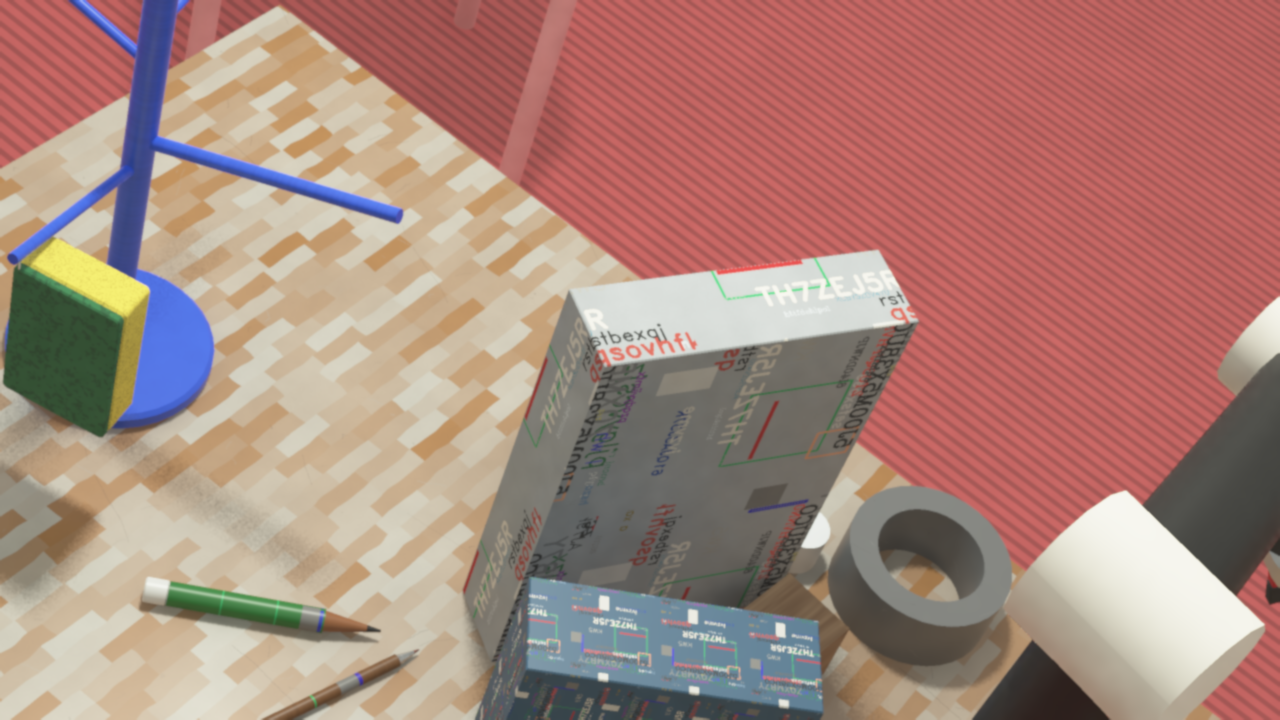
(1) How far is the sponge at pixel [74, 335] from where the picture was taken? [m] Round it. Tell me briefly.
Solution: The sponge at pixel [74, 335] sits about 1.4 metres away.
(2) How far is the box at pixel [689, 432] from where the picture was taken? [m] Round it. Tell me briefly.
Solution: The box at pixel [689, 432] sits about 1.4 metres away.
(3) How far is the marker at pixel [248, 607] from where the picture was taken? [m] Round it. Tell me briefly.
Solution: The marker at pixel [248, 607] sits about 1.5 metres away.
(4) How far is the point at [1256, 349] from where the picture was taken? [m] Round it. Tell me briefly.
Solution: The point at [1256, 349] sits about 1.2 metres away.
